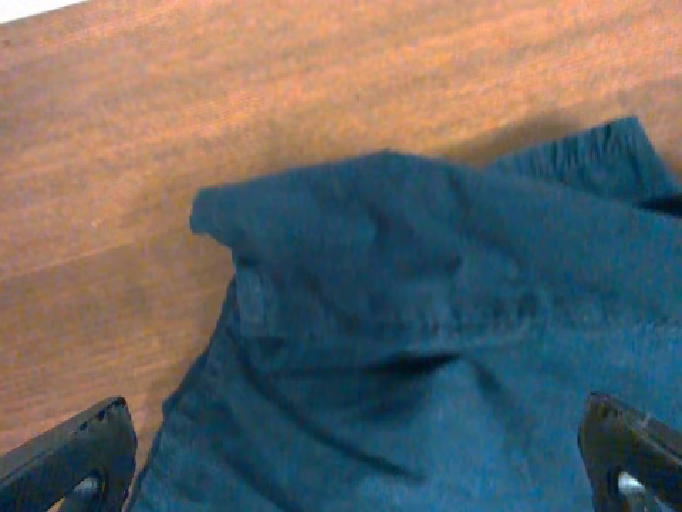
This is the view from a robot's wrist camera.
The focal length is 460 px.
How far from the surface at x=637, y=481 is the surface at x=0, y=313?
0.259 m.
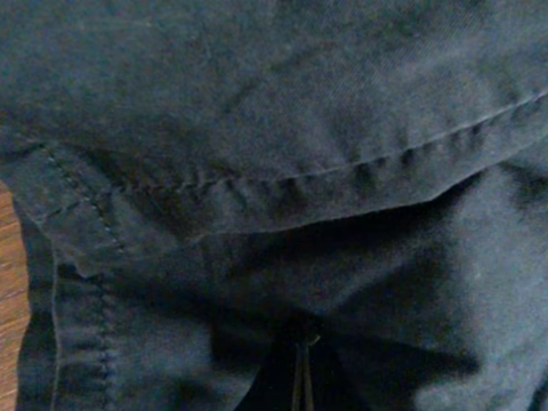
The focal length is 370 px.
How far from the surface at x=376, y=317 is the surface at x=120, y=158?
0.087 m.
